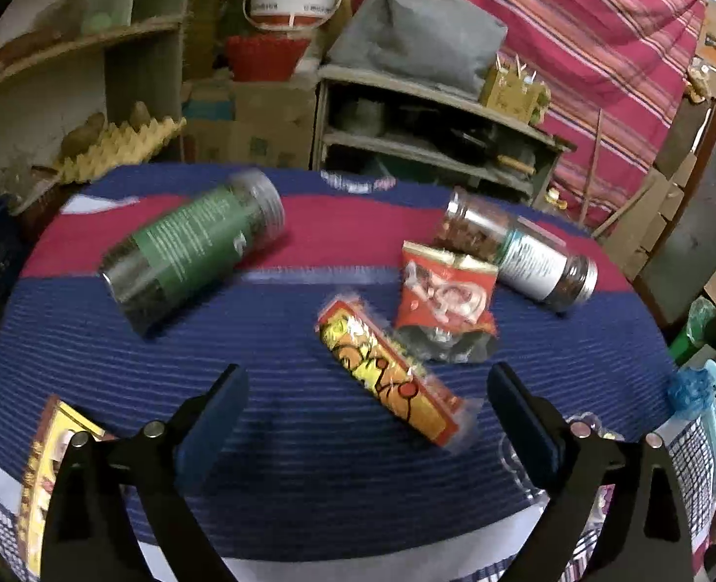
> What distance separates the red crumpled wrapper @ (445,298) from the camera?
It's roughly 7.7 inches from the lens.
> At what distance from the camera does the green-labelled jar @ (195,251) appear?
That's 6.2 inches.
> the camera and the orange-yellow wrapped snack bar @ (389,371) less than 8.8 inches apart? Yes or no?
Yes.
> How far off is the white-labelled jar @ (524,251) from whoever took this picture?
Looks like 8.4 inches.
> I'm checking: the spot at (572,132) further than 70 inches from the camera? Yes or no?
No.
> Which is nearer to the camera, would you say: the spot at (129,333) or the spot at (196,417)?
The spot at (196,417) is closer to the camera.
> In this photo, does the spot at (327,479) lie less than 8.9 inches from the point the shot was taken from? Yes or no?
Yes.
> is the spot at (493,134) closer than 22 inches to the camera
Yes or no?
No.
